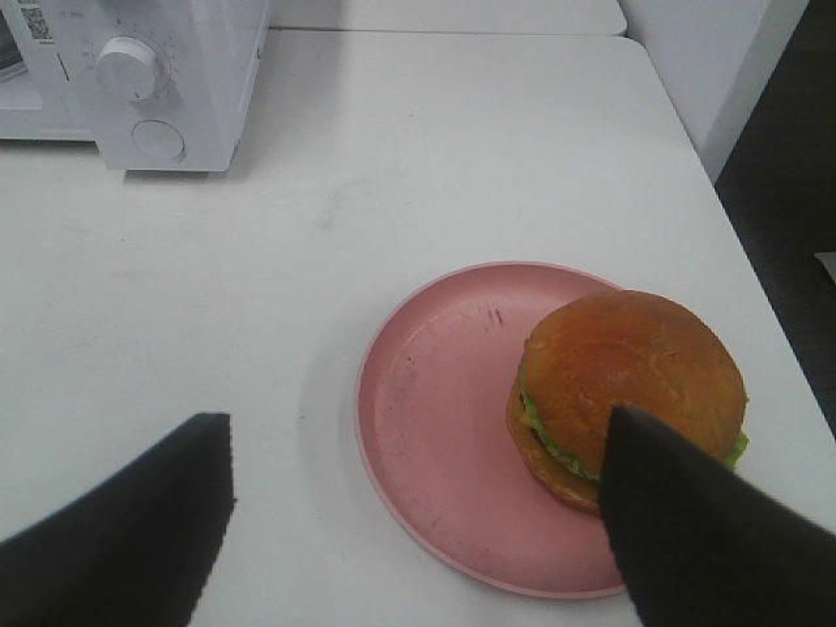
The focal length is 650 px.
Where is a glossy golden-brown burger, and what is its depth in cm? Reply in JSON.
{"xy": [627, 393], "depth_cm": 30.1}
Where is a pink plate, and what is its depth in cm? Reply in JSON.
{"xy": [438, 446], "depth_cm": 38.0}
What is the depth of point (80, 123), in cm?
47.3
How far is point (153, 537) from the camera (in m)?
0.09
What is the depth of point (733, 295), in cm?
47.2
